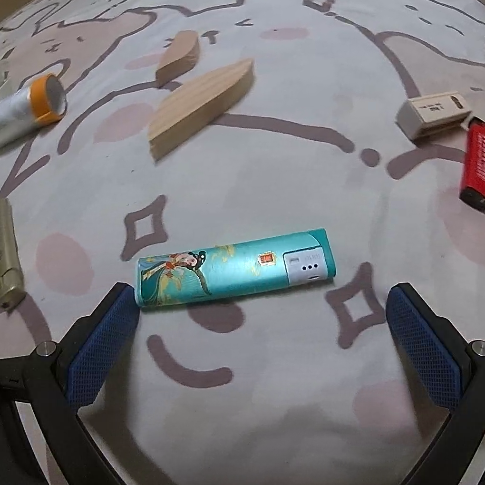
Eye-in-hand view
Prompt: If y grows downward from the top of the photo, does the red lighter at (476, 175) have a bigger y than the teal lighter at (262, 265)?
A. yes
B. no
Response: B

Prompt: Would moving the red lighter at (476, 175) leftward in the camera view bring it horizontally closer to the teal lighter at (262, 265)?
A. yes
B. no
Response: A

